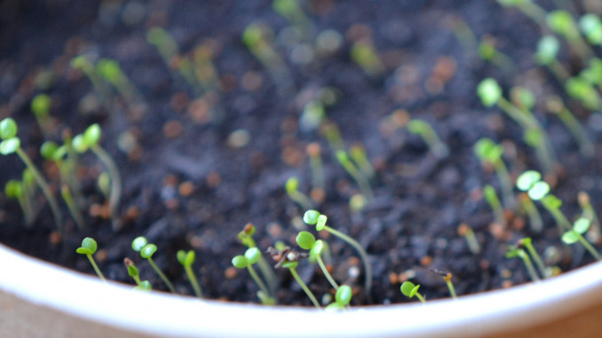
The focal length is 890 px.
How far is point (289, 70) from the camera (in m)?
0.338
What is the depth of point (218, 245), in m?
0.265
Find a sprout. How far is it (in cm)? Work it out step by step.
Pixel: (89, 253)
Edge pixels: (83, 239), (103, 280)
Size in the image = sqrt((103 - 83)**2 + (280 - 239)**2) = 46 px
Actual size ~ 1.2 cm
Distance from the camera = focal length * actual size / size in the image = 890 * 1.2 / 46 = 23.2 cm
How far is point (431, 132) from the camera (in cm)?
30.5
